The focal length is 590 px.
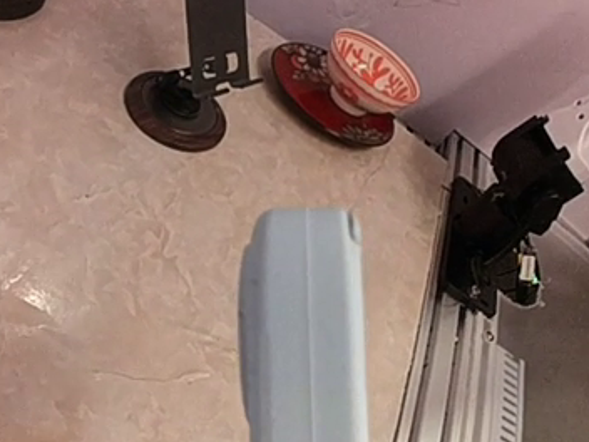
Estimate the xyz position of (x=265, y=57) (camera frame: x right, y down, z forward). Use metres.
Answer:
(-0.033, -0.181, 0.640)

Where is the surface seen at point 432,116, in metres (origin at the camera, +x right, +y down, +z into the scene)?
(0.188, -0.142, 0.785)

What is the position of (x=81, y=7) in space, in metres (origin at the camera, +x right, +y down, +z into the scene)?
(-0.206, -0.205, 0.521)

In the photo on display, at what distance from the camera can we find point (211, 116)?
508 mm

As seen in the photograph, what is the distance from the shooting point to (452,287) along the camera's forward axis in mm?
546

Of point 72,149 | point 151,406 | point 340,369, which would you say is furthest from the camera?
point 72,149

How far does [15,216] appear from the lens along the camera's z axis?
352mm

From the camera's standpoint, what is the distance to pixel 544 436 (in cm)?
49.0

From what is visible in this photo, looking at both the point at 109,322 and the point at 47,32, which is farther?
the point at 47,32

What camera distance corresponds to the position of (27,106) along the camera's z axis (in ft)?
1.352

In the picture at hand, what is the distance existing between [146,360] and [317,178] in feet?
0.873

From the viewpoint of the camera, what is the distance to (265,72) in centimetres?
62.1

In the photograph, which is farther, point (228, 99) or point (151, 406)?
point (228, 99)

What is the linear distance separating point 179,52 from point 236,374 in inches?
13.06

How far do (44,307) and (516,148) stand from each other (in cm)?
44.2

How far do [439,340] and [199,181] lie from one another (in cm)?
24.4

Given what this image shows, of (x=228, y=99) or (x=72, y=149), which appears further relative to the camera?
(x=228, y=99)

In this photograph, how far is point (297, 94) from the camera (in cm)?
60.1

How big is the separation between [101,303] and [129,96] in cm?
20.1

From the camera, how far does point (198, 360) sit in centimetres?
36.3

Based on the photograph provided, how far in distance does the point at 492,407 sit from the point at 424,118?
0.434 metres

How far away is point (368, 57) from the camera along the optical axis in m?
0.668

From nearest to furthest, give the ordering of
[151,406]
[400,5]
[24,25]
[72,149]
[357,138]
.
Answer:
1. [151,406]
2. [72,149]
3. [24,25]
4. [357,138]
5. [400,5]
